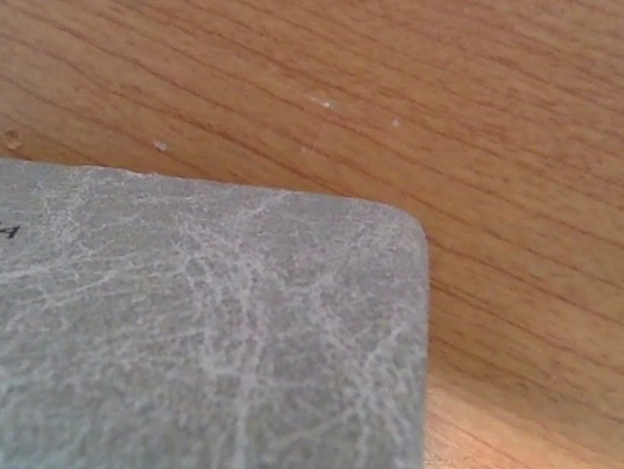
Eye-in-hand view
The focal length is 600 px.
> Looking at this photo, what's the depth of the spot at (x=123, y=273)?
Approx. 70 mm.
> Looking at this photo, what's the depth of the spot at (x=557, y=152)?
Approx. 105 mm.
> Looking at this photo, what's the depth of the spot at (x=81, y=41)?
Approx. 116 mm.
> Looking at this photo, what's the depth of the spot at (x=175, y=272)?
Approx. 72 mm.
